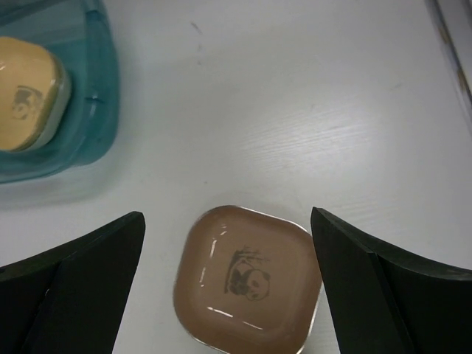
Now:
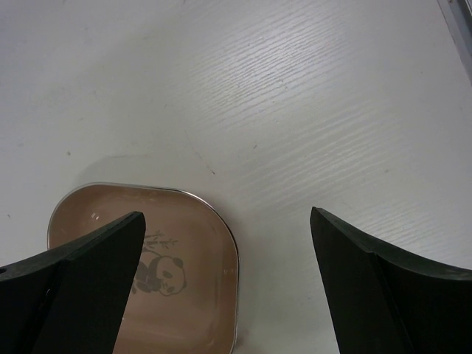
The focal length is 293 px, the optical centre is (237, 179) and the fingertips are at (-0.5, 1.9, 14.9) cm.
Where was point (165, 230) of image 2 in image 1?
[263, 250]
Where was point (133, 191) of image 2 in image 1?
[247, 217]
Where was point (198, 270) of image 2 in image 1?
[281, 284]
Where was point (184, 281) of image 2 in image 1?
[268, 291]
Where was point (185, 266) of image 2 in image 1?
[271, 280]
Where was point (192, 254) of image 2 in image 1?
[280, 271]
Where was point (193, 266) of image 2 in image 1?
[278, 281]
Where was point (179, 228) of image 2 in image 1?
[275, 250]
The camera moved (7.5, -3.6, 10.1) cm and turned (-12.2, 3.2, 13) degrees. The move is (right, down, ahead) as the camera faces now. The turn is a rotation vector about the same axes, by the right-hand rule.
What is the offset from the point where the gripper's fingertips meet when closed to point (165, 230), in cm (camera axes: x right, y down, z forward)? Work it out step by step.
In image 1: (263, 250)
Lens distortion: small
Without the rotation = (263, 250) rotated by (12.2, -3.2, -13) degrees = (254, 181)
Parallax in x = 254 − 165 = 89 px
Pixels from centre = 254 − 237 = 17 px
Depth = (focal length × move right − pixels from centre × move ahead) / parallax = (293 × 7.5 − 17 × 10.1) / 89 = (2197.5 − 171.7) / 89 = 2025.8 / 89 = 22.8 cm
Right of the camera = (x − centre x) × depth / focal length = (165 − 237) × 22.8 / 293 = -5.6 cm
Down from the camera = (y − centre y) × depth / focal length = (230 − 179) × 22.8 / 293 = 4.0 cm
Offset = (right, down, depth) − fingertips = (-5.6, 4.0, 22.8) − (-0.5, 1.9, 14.9) = (-5.1, 2.1, 7.9) cm
Between the fingers? no
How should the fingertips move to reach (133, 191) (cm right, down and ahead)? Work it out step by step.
In image 1: (247, 217)
Lens distortion: small
Without the rotation = (247, 217) rotated by (12.2, -3.2, -13) degrees = (232, 153)
Parallax in x = 232 − 133 = 99 px
Pixels from centre = 232 − 237 = -5 px
Depth = (focal length × move right − pixels from centre × move ahead) / parallax = (293 × 7.5 − (-5) × 10.1) / 99 = (2197.5 − (-50.5)) / 99 = 2248 / 99 = 22.7 cm
Right of the camera = (x − centre x) × depth / focal length = (133 − 237) × 22.7 / 293 = -8.1 cm
Down from the camera = (y − centre y) × depth / focal length = (191 − 179) × 22.7 / 293 = 0.9 cm
Offset = (right, down, depth) − fingertips = (-8.1, 0.9, 22.7) − (-0.5, 1.9, 14.9) = (-7.6, -1.0, 7.8) cm
Between the fingers? no
